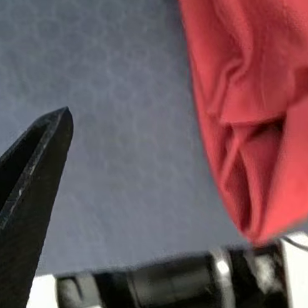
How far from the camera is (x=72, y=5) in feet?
0.478

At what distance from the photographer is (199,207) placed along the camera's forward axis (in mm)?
185

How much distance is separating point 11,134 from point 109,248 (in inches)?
2.62

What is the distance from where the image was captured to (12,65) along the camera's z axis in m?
0.152

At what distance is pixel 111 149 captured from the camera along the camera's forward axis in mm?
167

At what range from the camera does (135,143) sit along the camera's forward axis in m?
0.167

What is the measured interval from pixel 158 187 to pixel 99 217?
0.028 metres

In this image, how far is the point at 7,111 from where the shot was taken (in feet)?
0.515

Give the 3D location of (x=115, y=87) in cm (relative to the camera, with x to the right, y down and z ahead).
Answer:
(-1.5, -2.6, 15.9)

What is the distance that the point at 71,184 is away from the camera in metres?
0.171

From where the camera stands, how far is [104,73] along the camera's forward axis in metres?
0.157

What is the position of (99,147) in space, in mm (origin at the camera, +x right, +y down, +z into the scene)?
(-22, -2, 166)

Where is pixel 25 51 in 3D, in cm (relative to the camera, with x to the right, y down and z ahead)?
(-4.6, -3.7, 15.1)

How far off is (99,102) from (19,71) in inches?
1.22

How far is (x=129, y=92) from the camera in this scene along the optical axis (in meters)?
0.161
